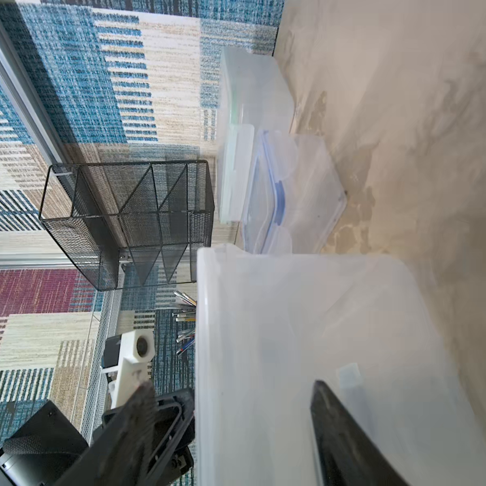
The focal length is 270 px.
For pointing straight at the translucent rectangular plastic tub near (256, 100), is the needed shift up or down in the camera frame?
up

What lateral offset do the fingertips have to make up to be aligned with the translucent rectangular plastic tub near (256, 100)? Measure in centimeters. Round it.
2 to the right

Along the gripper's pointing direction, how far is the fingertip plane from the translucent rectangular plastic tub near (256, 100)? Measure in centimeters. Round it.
26

